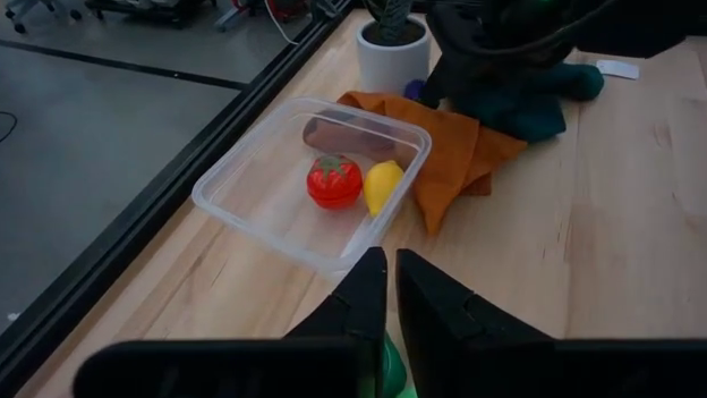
The actual distance between point (610, 61) and point (16, 68) is close to 375 centimeters.
The actual distance between point (224, 15) and point (22, 140) is close to 176 centimeters.
The actual distance between point (458, 106) and point (616, 230) is close to 22 centimeters.
The distance between the lens and point (610, 61) is 51 centimeters.
Out of point (616, 230) and point (190, 158), the one further from the camera is point (190, 158).
The picture puts point (224, 15) at a depth of 311 centimeters.
